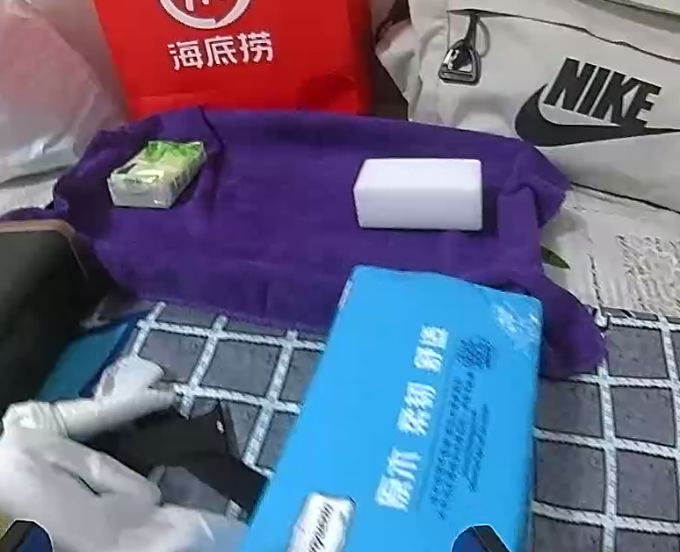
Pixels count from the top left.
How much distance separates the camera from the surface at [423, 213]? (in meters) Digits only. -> 0.341
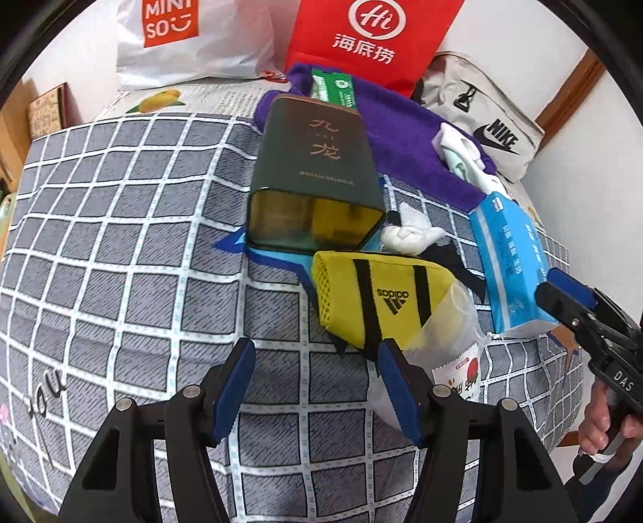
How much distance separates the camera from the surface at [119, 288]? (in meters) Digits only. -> 0.125
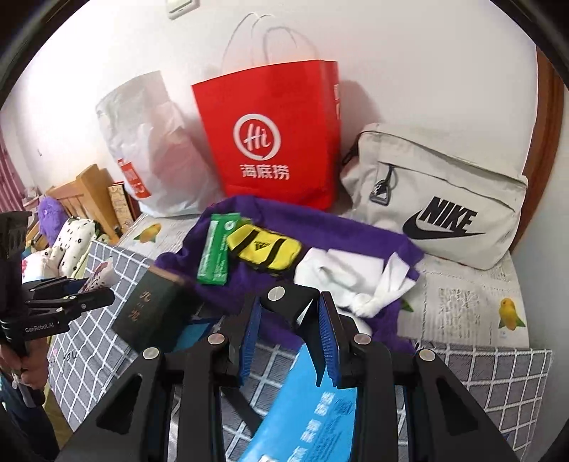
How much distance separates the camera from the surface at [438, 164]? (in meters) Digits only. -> 0.251
